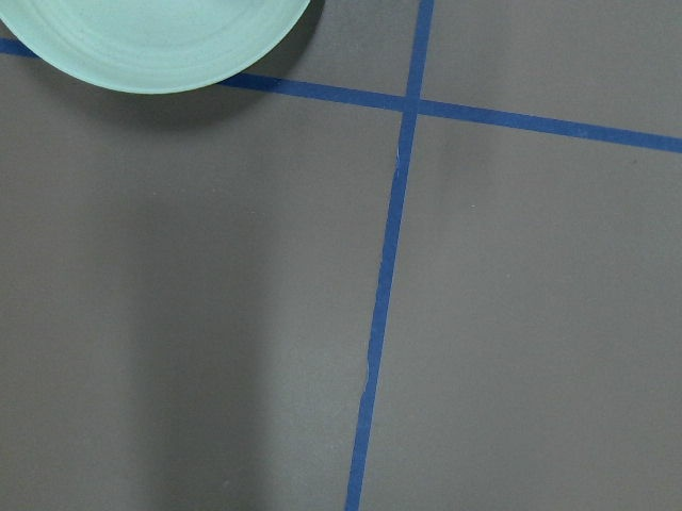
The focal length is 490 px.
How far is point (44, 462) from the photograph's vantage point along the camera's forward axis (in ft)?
1.17

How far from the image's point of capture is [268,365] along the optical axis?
1.183 feet

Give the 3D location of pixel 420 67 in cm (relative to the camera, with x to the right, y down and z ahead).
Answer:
(5.6, -13.3, 35.0)

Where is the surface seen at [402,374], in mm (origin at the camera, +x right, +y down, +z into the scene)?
(45, 90, 366)

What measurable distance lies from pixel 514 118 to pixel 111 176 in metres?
0.29

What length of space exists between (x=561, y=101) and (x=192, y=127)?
26.6 cm

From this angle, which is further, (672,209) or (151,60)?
(672,209)

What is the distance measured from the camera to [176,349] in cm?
35.6

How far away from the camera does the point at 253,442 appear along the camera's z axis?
36.4 cm

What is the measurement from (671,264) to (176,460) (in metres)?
0.40

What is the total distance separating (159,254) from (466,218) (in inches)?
8.78

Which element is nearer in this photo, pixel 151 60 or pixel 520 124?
pixel 151 60

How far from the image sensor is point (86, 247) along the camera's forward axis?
1.142 feet

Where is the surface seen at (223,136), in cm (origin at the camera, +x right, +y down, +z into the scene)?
(-8.3, -8.3, 34.7)

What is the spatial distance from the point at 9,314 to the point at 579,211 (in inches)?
16.50

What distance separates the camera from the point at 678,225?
1.204ft

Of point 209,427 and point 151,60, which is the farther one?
point 209,427

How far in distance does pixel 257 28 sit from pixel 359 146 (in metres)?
0.10

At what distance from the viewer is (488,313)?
1.198ft

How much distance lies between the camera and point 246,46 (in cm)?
32.3

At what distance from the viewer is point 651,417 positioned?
377 millimetres
